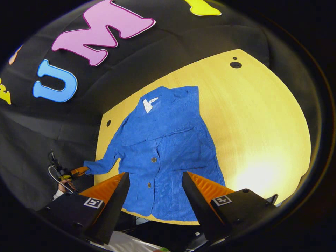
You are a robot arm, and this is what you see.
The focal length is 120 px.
**what depth is pixel (198, 130) at**
13.7 inches.

**How far off is pixel (183, 199) from the blue corduroy jacket near (165, 154)?**
7.5 inches.

**i need the depth for pixel (142, 79)**
21.9 inches.

**Is pixel (149, 120) nearer than 50 inches to the camera or not? Yes or no?**
Yes.

**What is the direct line distance between pixel (209, 119) and pixel (205, 162)?**
6.2 inches.

**Calculate the distance from pixel (198, 130) to pixel (182, 125).**
2.5 inches.

